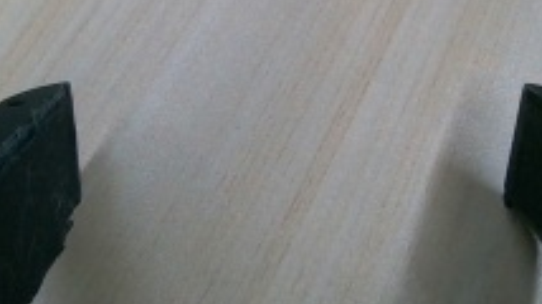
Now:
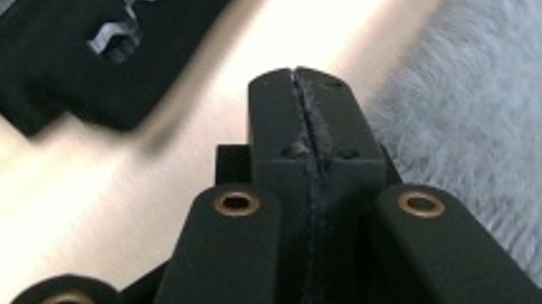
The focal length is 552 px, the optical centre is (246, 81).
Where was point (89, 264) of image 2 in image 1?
out of view
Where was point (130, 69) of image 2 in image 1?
out of view
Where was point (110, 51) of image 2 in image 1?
out of view
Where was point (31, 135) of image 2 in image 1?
out of view
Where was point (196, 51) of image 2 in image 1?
out of view
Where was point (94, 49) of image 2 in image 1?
out of view
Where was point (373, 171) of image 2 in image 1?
on the gripper
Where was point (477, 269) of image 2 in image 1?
on the gripper
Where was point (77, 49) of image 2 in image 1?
out of view
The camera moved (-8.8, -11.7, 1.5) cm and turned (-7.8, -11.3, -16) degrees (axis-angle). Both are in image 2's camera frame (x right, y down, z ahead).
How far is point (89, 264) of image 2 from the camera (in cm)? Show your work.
In image 1: out of view, so can't triangulate
Depth ≈ 13.0 cm
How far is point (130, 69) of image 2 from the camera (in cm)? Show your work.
In image 1: out of view, so can't triangulate
Depth ≈ 13.3 cm
